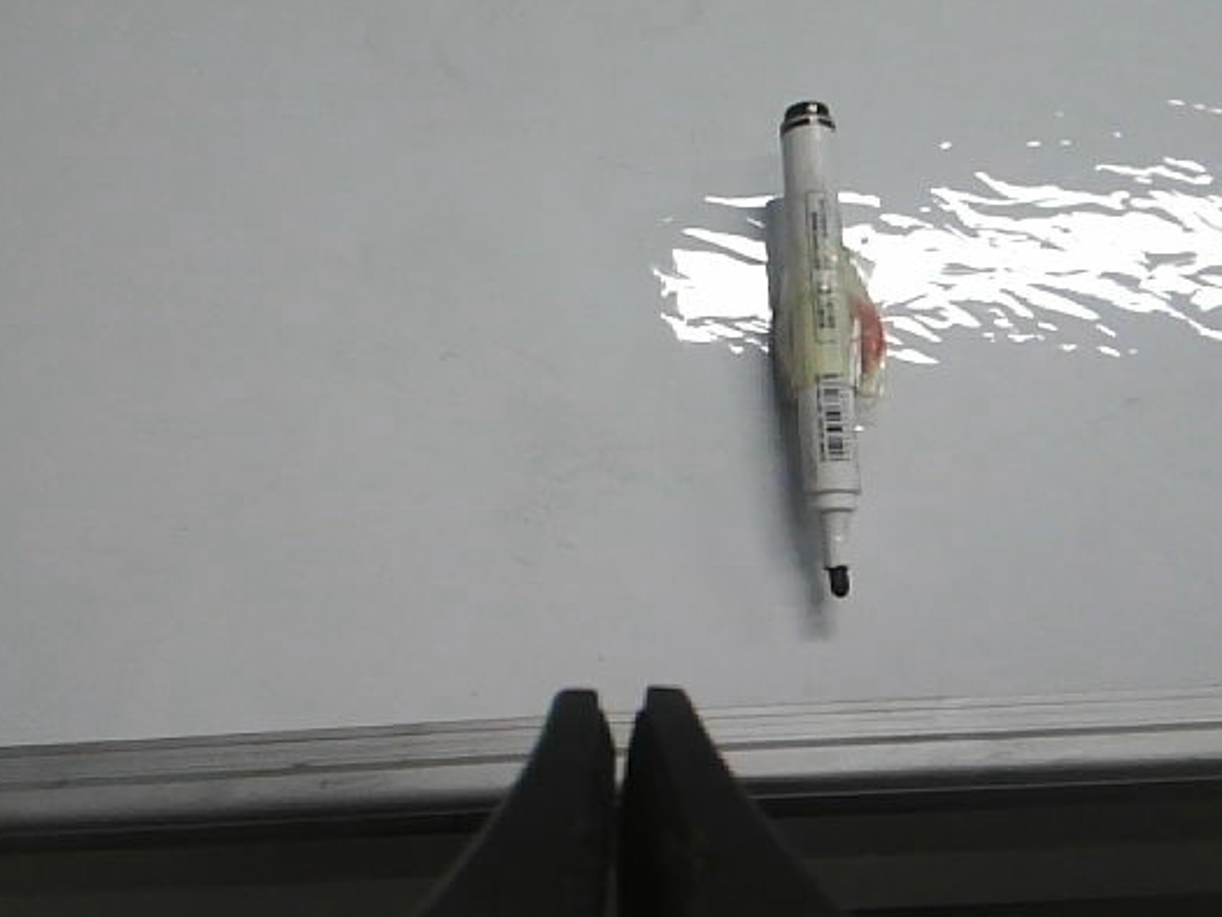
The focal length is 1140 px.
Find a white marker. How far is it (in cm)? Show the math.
Pixel: (827, 322)
Opposite edges: (778, 358), (883, 336)
Size in the image = √((883 - 778)² + (358 - 336)²) = 107 px
True size ≈ 3.1 cm
Depth = focal length × true size / size in the image = 1140 × 3.1 / 107 = 33.0 cm
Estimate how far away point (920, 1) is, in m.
0.372
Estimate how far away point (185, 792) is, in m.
0.287
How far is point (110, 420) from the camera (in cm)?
32.5
